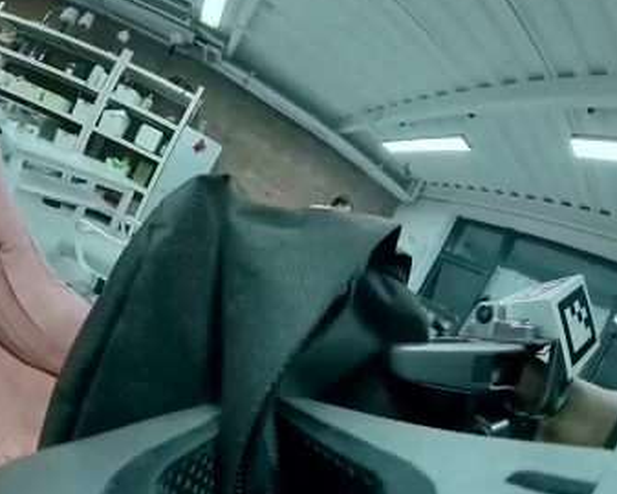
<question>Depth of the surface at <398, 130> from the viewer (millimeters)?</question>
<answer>It's roughly 3605 millimeters from the lens.</answer>
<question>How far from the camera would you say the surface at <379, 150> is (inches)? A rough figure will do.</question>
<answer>The depth is 174 inches.</answer>
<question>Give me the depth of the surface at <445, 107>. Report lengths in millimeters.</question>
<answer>That's 2536 millimeters.</answer>
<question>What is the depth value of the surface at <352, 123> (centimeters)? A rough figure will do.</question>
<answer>391 centimeters, roughly.</answer>
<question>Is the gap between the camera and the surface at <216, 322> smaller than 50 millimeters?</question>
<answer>nope</answer>
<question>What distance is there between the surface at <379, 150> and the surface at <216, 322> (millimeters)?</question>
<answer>About 4745 millimeters apart.</answer>
